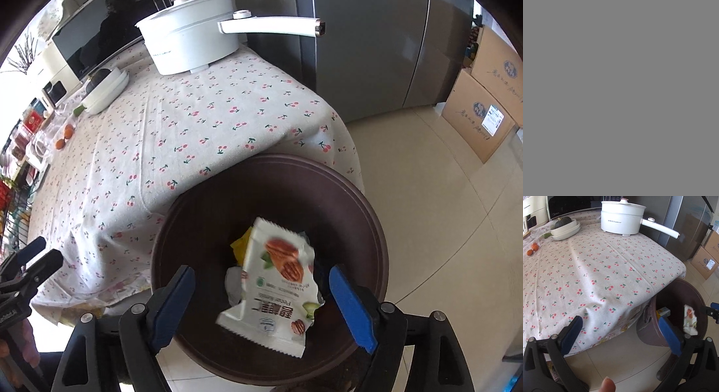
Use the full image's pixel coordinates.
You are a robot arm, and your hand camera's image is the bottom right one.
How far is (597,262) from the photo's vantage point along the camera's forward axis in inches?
10.05

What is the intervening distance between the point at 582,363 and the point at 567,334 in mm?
455

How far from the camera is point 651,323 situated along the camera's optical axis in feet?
0.842

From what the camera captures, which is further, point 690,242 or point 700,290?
point 700,290

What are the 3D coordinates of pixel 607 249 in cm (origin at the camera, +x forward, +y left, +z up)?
(30.3, 5.0, 15.8)

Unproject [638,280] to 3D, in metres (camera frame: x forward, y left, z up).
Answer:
(0.231, -0.043, 0.033)

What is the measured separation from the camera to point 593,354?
1.265 ft

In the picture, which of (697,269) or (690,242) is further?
(697,269)

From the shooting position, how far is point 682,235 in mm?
446

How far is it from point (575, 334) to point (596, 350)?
405 mm

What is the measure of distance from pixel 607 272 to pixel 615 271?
0.022 m

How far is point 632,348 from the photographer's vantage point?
1.392 ft

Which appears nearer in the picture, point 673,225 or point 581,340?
point 581,340

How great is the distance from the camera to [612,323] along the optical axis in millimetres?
194

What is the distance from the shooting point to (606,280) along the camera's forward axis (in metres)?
0.221

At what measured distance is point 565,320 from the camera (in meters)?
0.158

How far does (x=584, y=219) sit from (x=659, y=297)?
0.644 metres

